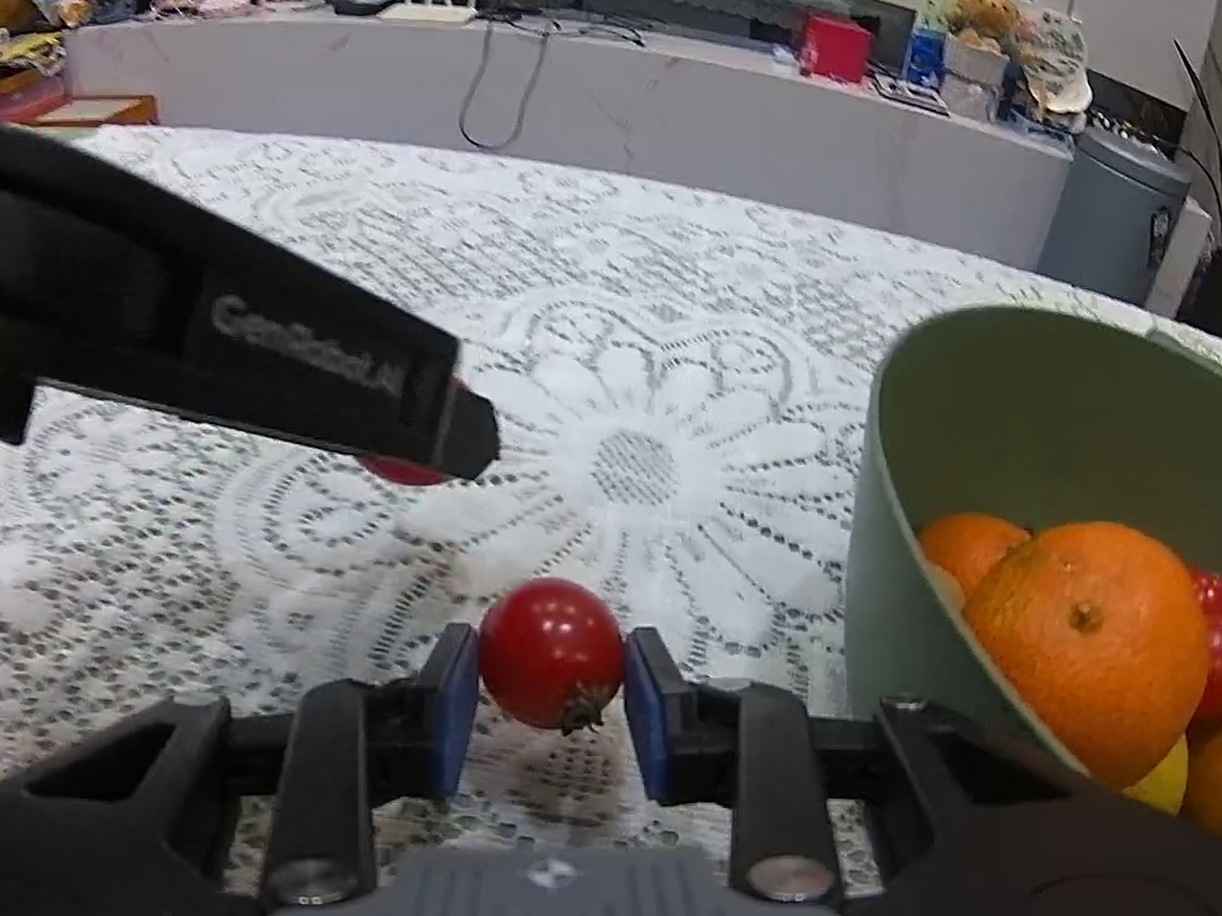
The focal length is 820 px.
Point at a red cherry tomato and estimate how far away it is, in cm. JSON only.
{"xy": [551, 641], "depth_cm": 13.4}
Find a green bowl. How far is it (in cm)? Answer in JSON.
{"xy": [1040, 420], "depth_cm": 22.0}
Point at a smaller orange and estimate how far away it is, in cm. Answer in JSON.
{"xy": [967, 543], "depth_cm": 19.6}
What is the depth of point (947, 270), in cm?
44.2
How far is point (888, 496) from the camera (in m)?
0.133
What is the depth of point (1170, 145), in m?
1.465
